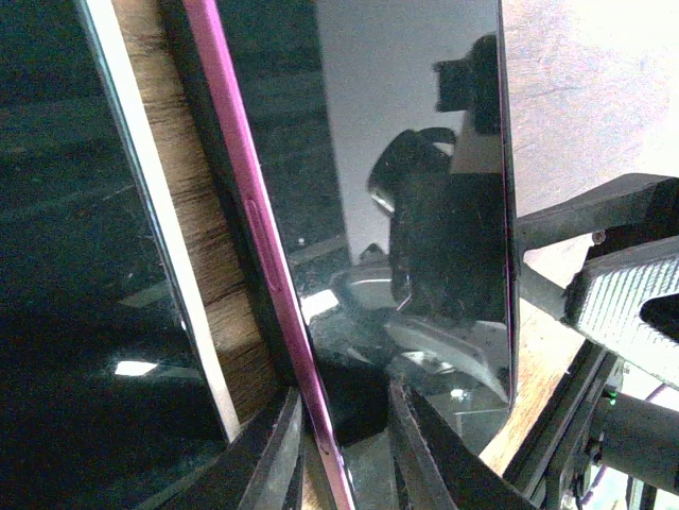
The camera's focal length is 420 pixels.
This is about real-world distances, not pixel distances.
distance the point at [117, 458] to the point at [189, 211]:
44 millimeters
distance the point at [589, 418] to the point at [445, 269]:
294 millimeters
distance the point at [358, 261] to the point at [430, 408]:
37 millimeters
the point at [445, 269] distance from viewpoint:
123 millimeters
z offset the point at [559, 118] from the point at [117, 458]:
139 millimeters
